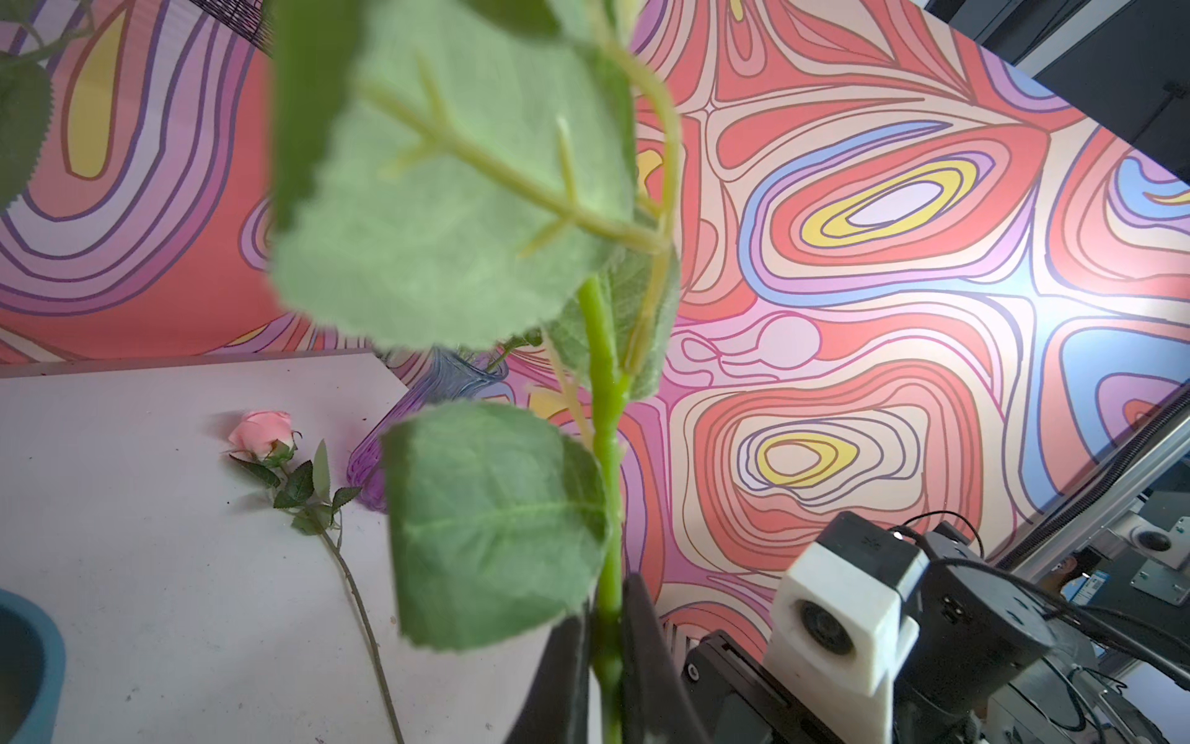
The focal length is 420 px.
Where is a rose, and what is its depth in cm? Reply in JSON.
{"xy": [262, 435], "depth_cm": 44.9}
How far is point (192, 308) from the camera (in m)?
0.505
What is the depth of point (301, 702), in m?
0.330
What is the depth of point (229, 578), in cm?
36.3
